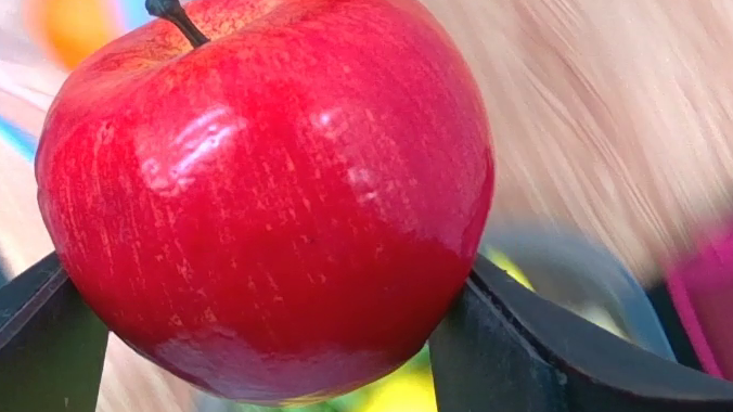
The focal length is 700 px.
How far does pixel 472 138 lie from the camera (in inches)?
4.35

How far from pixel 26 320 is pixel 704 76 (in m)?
0.455

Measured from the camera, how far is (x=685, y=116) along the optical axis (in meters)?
0.460

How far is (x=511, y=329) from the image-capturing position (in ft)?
0.320

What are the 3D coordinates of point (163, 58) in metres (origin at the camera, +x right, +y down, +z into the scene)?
(-0.032, -0.023, 0.107)

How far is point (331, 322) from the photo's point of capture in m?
0.101

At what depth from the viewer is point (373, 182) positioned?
96 mm

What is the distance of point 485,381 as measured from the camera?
4.13 inches

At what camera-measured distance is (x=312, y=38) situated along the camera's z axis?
0.321ft

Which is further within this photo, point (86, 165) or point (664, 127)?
point (664, 127)

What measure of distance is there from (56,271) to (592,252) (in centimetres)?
31.4

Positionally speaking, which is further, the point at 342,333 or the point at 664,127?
the point at 664,127

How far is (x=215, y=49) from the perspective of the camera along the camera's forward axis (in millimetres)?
98

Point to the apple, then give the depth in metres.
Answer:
[272, 183], 0.092 metres

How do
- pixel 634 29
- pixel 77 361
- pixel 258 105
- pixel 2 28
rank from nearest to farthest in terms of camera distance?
pixel 258 105 → pixel 77 361 → pixel 2 28 → pixel 634 29

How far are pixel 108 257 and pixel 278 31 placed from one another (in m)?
0.041

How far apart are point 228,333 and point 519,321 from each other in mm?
40

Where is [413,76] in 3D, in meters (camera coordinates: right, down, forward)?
(0.006, -0.019, 0.102)
